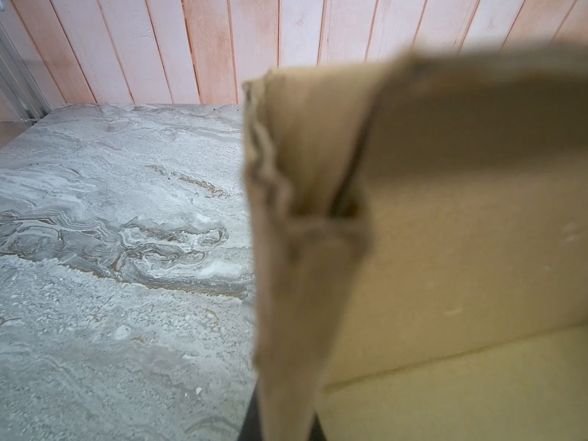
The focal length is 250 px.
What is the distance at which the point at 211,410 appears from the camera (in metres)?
0.143

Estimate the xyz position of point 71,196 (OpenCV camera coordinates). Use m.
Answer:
(-0.248, -0.025, 0.261)

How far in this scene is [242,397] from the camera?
14.9 cm

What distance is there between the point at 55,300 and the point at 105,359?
0.234ft

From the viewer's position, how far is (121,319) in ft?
0.574

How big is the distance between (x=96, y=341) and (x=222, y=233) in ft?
0.395

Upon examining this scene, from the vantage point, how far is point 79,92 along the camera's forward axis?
1.366 ft

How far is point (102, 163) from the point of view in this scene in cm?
30.3

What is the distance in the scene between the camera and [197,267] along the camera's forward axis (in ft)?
0.685

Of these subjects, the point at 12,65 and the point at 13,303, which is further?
the point at 12,65

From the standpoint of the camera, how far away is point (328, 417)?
0.140m

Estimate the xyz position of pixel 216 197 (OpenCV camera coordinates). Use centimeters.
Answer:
(-8.7, -2.3, 27.1)

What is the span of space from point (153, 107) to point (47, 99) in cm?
19.4

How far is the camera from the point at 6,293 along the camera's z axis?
18.2cm

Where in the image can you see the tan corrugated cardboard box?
(301,267)

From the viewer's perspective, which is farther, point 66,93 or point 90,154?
point 66,93

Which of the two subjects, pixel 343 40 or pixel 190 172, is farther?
pixel 343 40

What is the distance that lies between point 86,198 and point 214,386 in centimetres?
24.2
